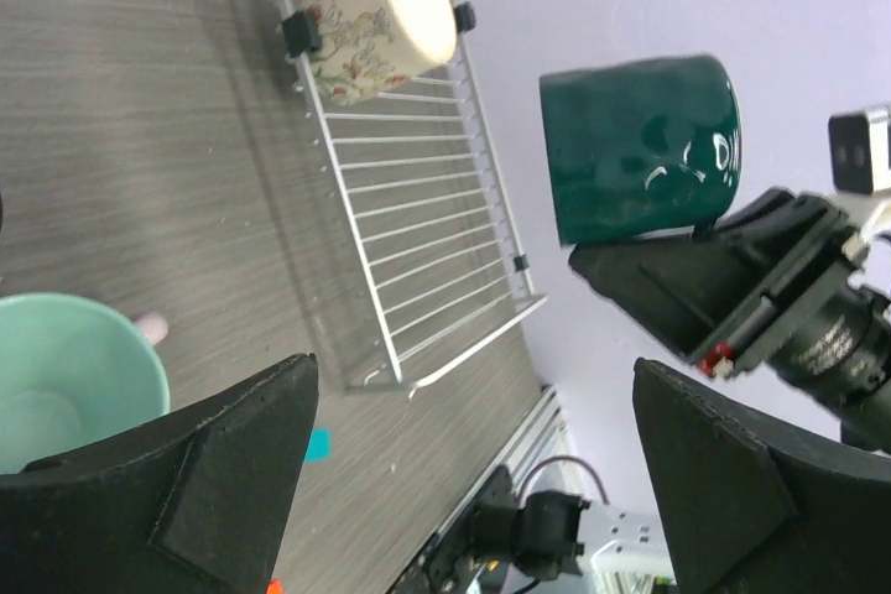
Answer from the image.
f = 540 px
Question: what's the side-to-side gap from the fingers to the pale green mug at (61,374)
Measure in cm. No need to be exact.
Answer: Left by 21 centimetres.

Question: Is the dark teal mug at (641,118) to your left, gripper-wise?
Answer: No.

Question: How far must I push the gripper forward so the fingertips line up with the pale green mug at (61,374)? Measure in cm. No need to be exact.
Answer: Approximately 6 centimetres.

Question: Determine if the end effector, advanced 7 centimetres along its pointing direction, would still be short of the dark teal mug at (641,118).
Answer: Yes.

